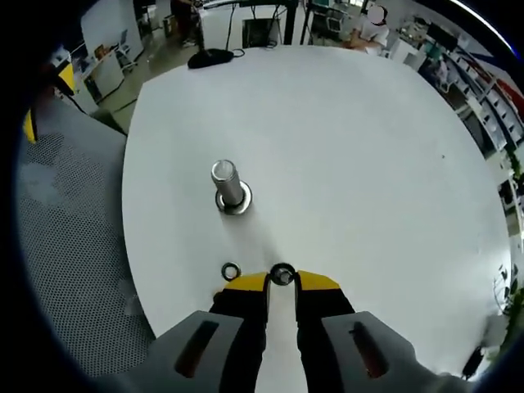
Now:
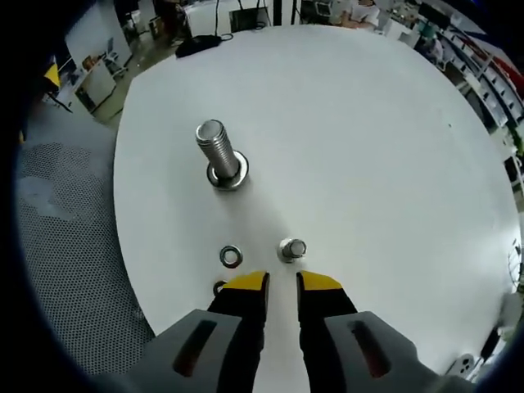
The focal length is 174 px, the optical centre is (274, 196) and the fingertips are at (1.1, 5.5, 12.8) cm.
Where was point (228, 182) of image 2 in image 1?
[233, 209]
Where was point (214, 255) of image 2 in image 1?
[214, 269]
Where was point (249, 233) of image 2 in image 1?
[248, 254]
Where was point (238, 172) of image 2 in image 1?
[243, 201]
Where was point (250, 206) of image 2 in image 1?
[251, 231]
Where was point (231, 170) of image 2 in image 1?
[237, 200]
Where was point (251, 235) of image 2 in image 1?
[250, 256]
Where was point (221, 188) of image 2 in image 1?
[226, 213]
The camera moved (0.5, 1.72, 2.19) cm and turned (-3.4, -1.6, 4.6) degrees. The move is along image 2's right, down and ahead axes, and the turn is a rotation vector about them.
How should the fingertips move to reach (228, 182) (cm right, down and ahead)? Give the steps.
In image 1: (233, 209)
Lens distortion: small
With the camera's turn undone = (233, 209) rotated by (3.4, 1.6, -4.6) degrees = (239, 202)
Parallax in y = 202 − 182 = 20 px
Pixels from centre = 202 − 196 = 6 px
Depth = (focal length × move down − pixels from centre × move ahead) ÷ parallax = (174 × 1.72 − 6 × 2.19) ÷ 20 = (299.28 − 13.14) ÷ 20 = 286.14 ÷ 20 = 14.3 cm
Right of the camera = (x − centre x) × depth ÷ focal length = (228 − 274) × 14.3 ÷ 174 = -3.8 cm
Down from the camera = (y − centre y) × depth ÷ focal length = (182 − 196) × 14.3 ÷ 174 = -1.2 cm
From the fingertips = (right, down, depth) − fingertips = (-3.8, -1.2, 14.3) − (1.1, 5.5, 12.8) = (-4.9, -6.7, 1.5) cm
Would closing now pinch that exact spot? no
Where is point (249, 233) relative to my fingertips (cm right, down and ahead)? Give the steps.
In image 1: (248, 254)
Lens distortion: too large to triangulate
Depth ≈ 14.4 cm
Right of the camera = (x − centre x) × depth ÷ focal length = (249 − 274) × 14.4 ÷ 174 = -2.1 cm
Down from the camera = (y − centre y) × depth ÷ focal length = (233 − 196) × 14.4 ÷ 174 = 3.1 cm
From the fingertips = (right, down, depth) − fingertips = (-2.1, 3.1, 14.4) − (1.1, 5.5, 12.8) = (-3.2, -2.4, 1.6) cm
Would closing now pinch that exact spot? no
